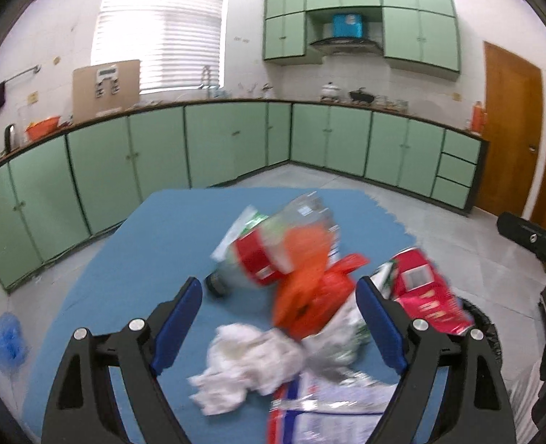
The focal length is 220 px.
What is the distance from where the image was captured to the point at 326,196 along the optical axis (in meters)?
0.513

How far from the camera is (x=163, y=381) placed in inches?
5.97

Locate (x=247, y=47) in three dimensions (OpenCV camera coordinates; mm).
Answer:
(-328, -2150, 2102)

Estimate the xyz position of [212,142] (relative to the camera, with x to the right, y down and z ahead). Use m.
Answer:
(-0.496, -0.651, 1.694)

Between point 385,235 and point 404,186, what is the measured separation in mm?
1929

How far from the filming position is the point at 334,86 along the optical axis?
7.063 ft

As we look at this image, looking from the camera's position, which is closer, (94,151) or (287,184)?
(94,151)

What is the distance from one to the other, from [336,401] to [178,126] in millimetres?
1695

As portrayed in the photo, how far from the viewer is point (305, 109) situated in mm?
2248

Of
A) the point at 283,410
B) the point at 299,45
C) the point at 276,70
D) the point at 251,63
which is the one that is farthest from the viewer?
the point at 276,70

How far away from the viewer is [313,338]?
173 mm

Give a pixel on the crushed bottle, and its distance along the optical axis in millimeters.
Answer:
[278, 246], 209 millimeters

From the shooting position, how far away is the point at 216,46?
71.16 inches

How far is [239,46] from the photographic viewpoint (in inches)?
79.21

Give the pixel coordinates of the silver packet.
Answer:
(332, 416)

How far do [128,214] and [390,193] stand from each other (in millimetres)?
2239

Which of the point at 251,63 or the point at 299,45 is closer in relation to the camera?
the point at 299,45

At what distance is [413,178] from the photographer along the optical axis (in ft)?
5.931

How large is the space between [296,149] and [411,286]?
8.234 feet
